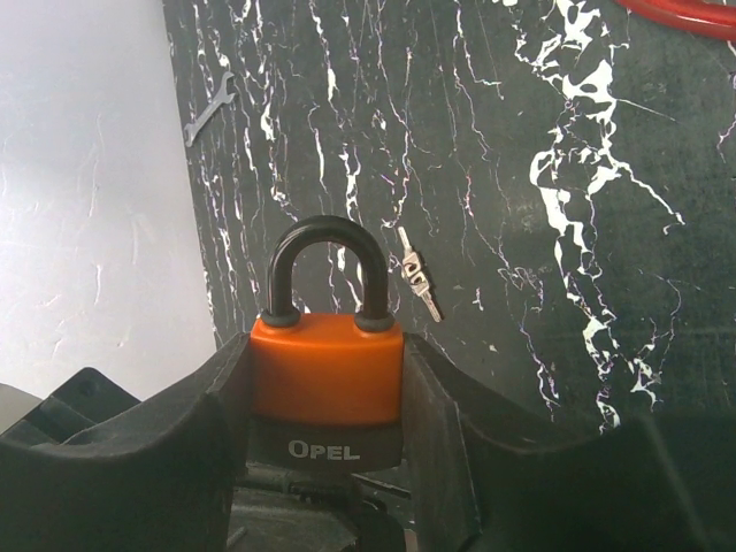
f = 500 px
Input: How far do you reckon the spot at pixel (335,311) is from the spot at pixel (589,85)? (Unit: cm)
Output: 29.4 cm.
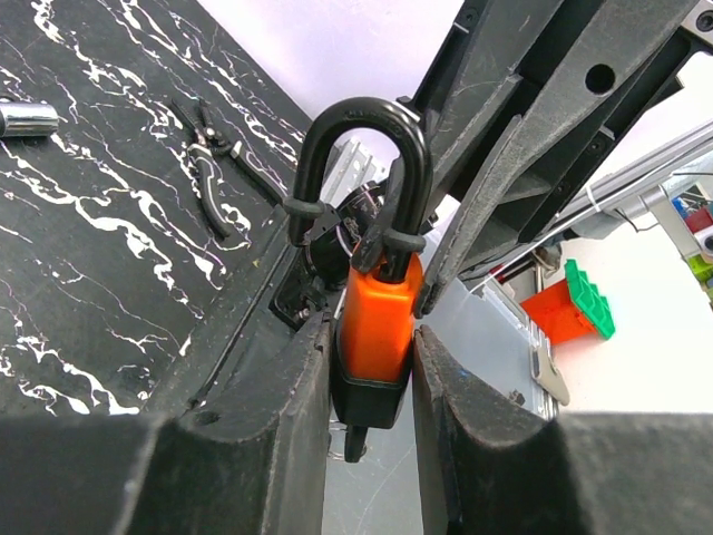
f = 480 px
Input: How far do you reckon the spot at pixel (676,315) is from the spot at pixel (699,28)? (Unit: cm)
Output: 290.4 cm.
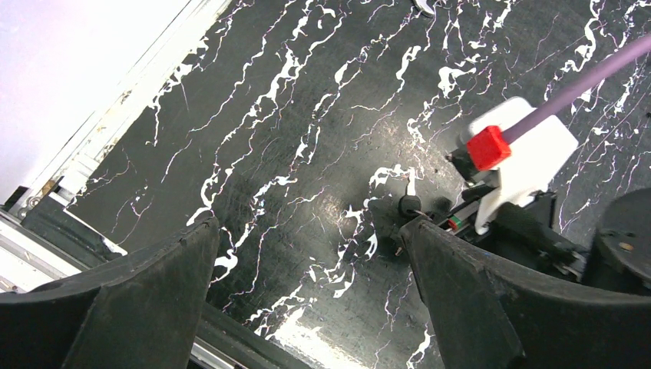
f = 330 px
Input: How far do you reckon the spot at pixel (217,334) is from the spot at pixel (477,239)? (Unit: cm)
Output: 25.2 cm.
